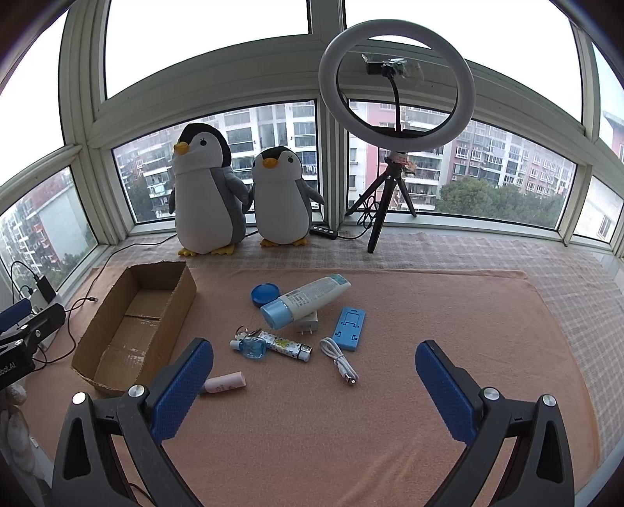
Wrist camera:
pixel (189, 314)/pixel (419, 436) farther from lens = pixel (189, 314)
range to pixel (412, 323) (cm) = 35.7
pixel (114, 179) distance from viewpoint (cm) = 53.1
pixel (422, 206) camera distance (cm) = 60.2
